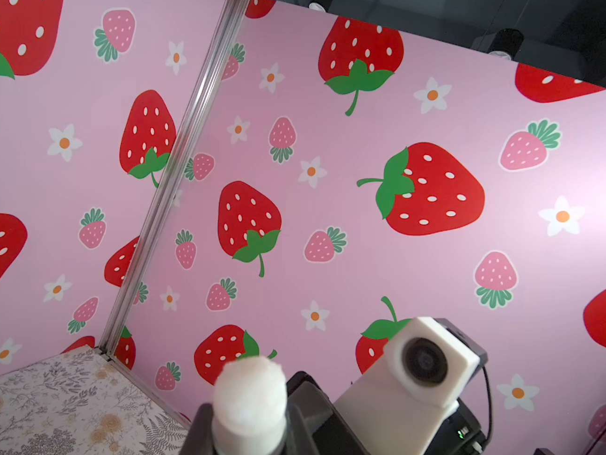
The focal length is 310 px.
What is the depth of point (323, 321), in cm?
66.8
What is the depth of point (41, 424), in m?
0.59
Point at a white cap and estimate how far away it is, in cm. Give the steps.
Position in the image: (256, 442)
Opposite edges: (213, 411), (285, 413)
Span in pixels = √((285 - 213)² + (413 - 411)²) = 72 px
Real span ≈ 1.6 cm
Distance from the camera = focal length · real span / span in pixels = 310 · 1.6 / 72 = 6.9 cm
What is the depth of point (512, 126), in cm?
54.9
